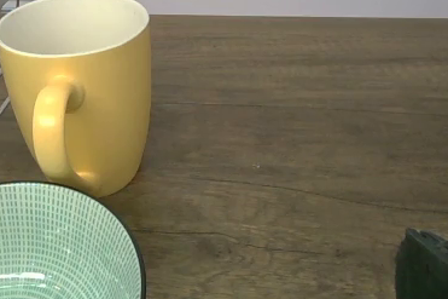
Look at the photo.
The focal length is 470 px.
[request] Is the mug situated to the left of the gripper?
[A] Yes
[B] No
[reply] A
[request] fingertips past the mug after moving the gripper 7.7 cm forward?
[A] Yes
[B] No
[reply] B
